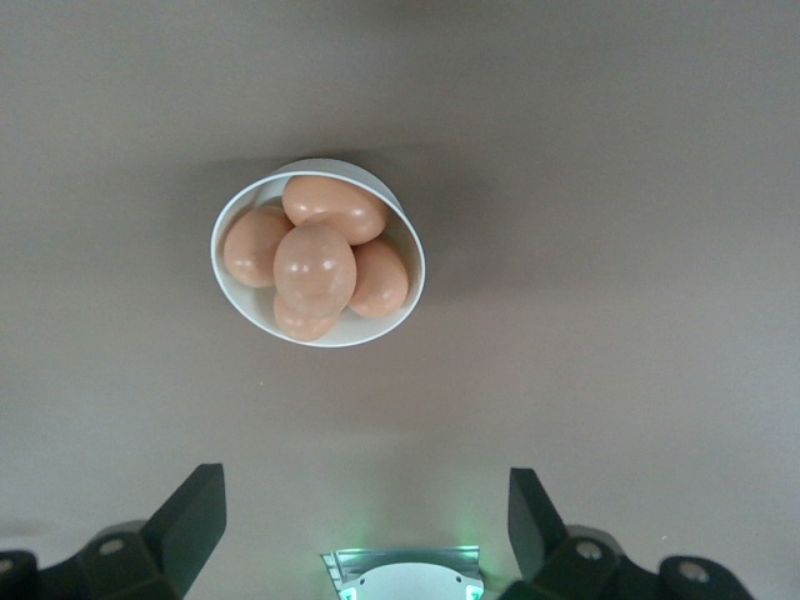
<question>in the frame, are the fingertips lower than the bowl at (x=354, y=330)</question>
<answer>yes</answer>
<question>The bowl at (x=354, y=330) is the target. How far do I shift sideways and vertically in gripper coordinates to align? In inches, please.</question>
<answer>left: 0.8 inches, then up: 0.9 inches</answer>
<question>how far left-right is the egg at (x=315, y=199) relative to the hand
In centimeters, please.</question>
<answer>left: 3.4 centimeters</answer>
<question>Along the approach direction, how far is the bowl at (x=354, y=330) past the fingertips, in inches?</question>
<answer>6.0 inches</answer>
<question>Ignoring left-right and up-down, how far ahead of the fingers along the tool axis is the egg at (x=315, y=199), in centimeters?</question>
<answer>10.3 centimeters</answer>
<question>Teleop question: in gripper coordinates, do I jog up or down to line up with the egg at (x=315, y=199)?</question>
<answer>up</answer>
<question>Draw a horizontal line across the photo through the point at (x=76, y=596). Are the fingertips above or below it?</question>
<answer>above</answer>
